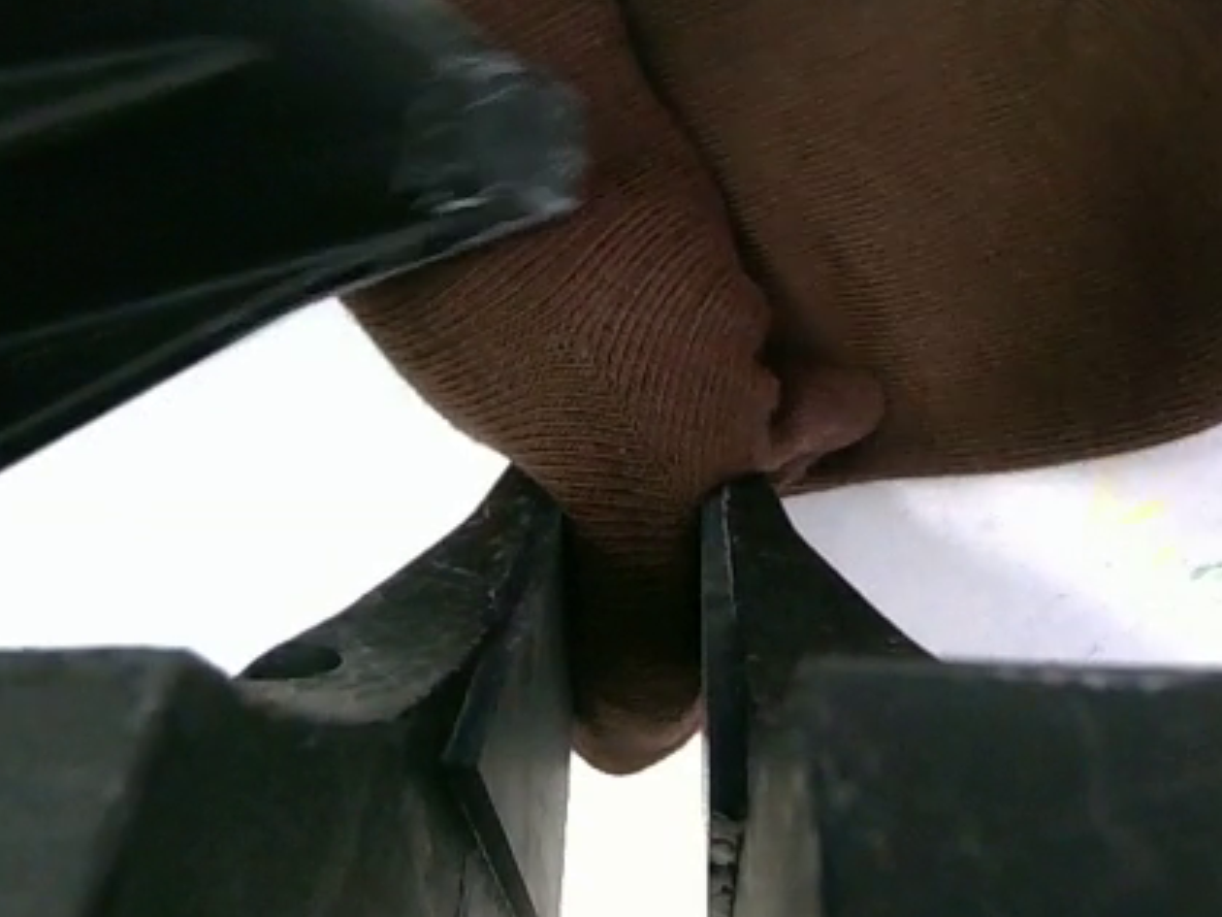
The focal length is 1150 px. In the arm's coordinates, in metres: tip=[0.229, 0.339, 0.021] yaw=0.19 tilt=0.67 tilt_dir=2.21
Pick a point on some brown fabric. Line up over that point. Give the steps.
Brown fabric: pixel (1022, 82)
Where the gripper would land: (677, 418)
Error right in the image ≈ 0.043 m
Error up in the image ≈ 0.048 m
Image right, in the arm's axes = (cos(yaw), sin(yaw)) = (cos(0.19), sin(0.19)) = (0.982, 0.189)
Image up, in the arm's axes = (-sin(yaw), cos(yaw)) = (-0.189, 0.982)
Move = error right × image right + error up × image up = 0.043 × (0.982, 0.189) + 0.048 × (-0.189, 0.982) = (0.033, 0.055) m
New position = tip + move = (0.229, 0.339) + (0.033, 0.055) = (0.262, 0.394) m
Length of the move = √(0.033² + 0.055²) = 0.064 m
Lined up before the move (within 0.02 m)? 0.064 ≥ 0.02, so no
